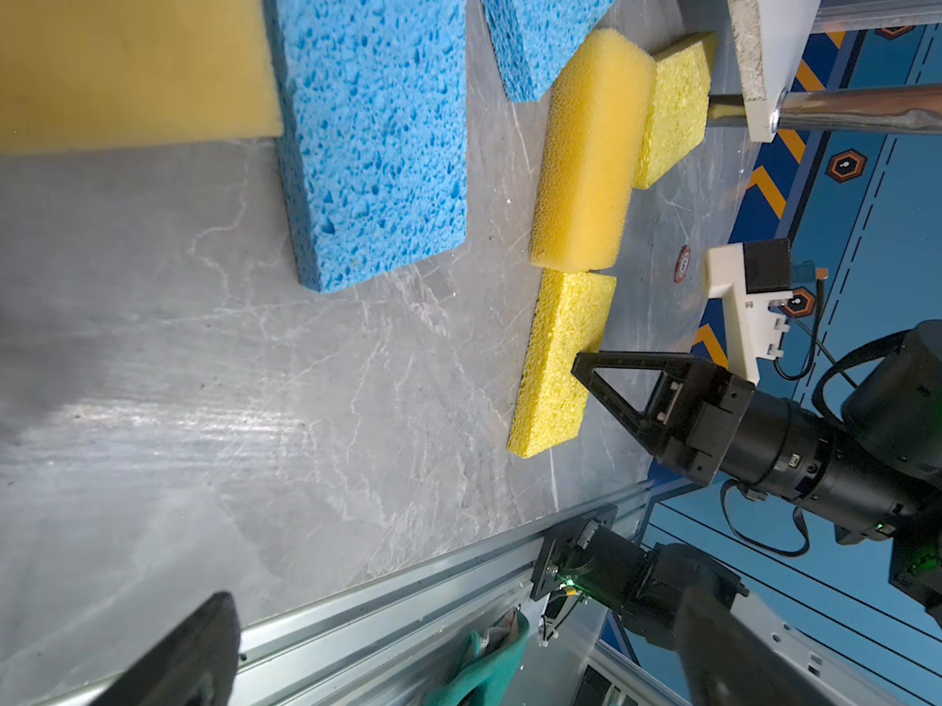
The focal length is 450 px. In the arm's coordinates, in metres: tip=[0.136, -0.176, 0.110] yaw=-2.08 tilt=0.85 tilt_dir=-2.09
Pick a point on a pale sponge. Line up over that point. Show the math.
Pale sponge: at (603, 90)
Spot straight below the gripper: (227, 424)
Offset right in the image ~ 0.208 m
Offset up in the image ~ 0.100 m
Image right, in the arm's axes = (cos(yaw), sin(yaw)) = (cos(-2.08), sin(-2.08)) = (-0.487, -0.873)
Image up, in the arm's axes = (-sin(yaw), cos(yaw)) = (0.873, -0.487)
Move = offset right * image right + offset up * image up = 0.208 * (-0.487, -0.873) + 0.100 * (0.873, -0.487) = (-0.014, -0.230) m
New position = tip + move = (0.136, -0.176) + (-0.014, -0.230) = (0.122, -0.406) m
Length of the move = sqrt((-0.014)**2 + (-0.230)**2) = 0.230 m
Lined up before moving (within 0.02 m)? 0.230 >= 0.02, so no
